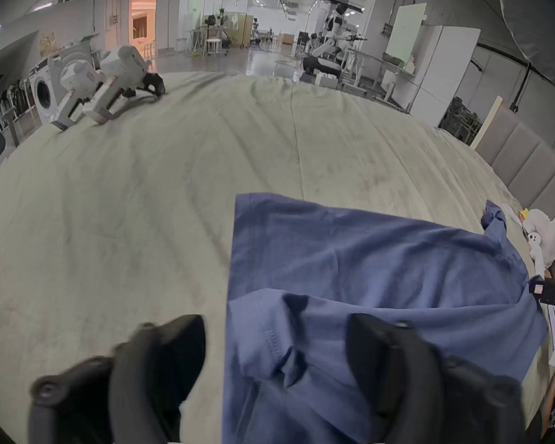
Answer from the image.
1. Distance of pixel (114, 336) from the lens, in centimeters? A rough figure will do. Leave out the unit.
11
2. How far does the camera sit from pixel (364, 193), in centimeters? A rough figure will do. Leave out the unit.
26
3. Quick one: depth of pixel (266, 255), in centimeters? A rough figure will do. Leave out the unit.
18
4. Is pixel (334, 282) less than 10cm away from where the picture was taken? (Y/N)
N
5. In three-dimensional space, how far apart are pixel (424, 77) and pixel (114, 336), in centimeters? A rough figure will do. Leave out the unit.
385
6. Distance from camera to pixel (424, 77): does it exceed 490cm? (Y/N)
N
